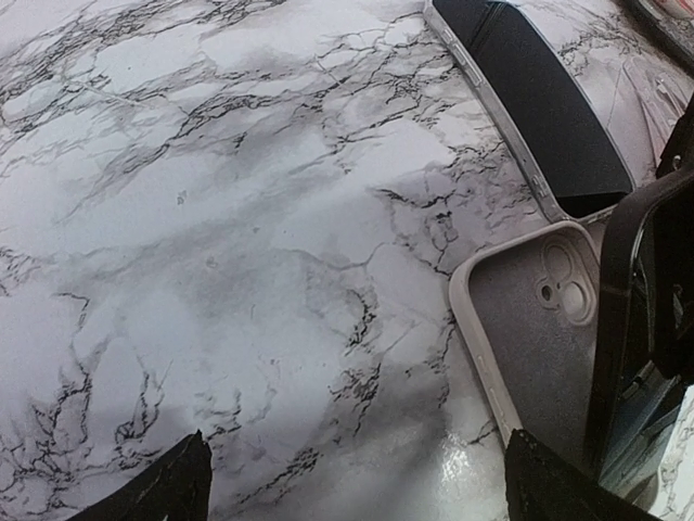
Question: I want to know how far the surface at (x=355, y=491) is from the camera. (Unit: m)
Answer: 0.106

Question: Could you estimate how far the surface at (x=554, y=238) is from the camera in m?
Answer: 0.138

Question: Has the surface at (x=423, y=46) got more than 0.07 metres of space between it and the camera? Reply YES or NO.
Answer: YES.

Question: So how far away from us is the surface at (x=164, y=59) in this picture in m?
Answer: 0.138

